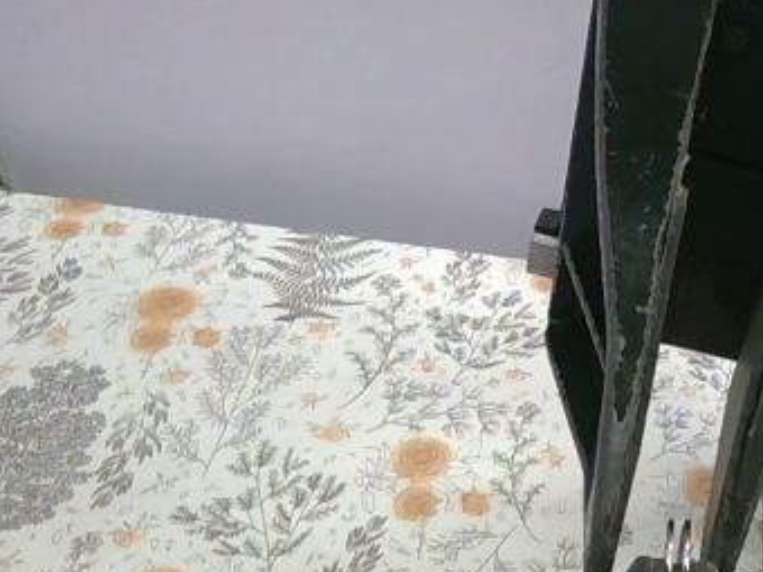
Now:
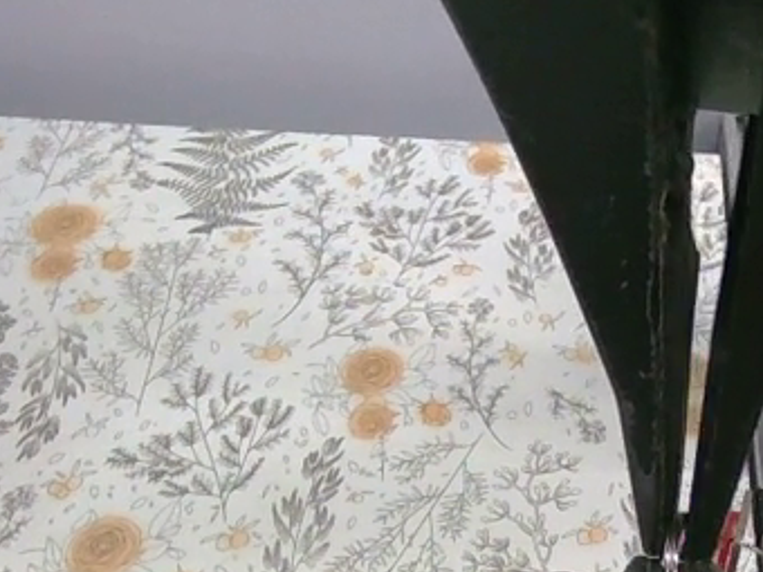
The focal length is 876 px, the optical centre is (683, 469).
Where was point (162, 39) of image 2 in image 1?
[277, 153]
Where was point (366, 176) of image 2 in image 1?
[439, 284]
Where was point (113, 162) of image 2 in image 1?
[217, 253]
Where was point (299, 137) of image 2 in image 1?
[383, 245]
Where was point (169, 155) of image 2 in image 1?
[266, 251]
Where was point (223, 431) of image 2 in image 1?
[278, 500]
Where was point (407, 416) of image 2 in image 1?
[448, 503]
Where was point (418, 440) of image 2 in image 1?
[456, 526]
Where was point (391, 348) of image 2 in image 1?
[441, 440]
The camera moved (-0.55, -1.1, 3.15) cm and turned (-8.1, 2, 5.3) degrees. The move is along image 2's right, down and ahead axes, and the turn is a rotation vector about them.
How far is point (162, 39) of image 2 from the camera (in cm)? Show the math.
In image 1: (277, 153)
Lens distortion: too large to triangulate
Depth ≈ 67.3 cm
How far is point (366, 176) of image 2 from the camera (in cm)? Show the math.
In image 1: (439, 284)
Lens distortion: small
Without the rotation = (439, 284) rotated by (8.1, -2, -5.3) degrees = (372, 174)
Shift in x = 372 - 366 = 6 px, too small to triangulate
Depth ≈ 67.0 cm
